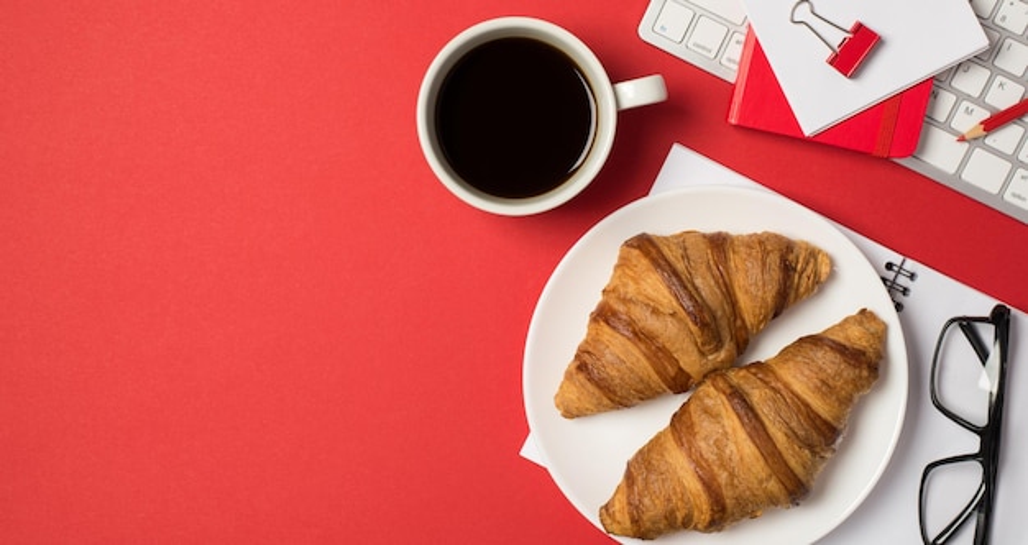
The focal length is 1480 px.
* **sensor-to-golden brown croissant near [748, 435] distance (centimetres):** 67.3
* **the eyeglass lens near [966, 371] distance to camera (centimetres):** 72.7
* **distance from camera to the black coffee near [516, 117] (centimetres):** 70.0
* **the white coffee mug near [598, 105] distance from viewpoint (centimetres):** 69.7
* **depth of the red notebook near [849, 133] (centimetres):** 71.9
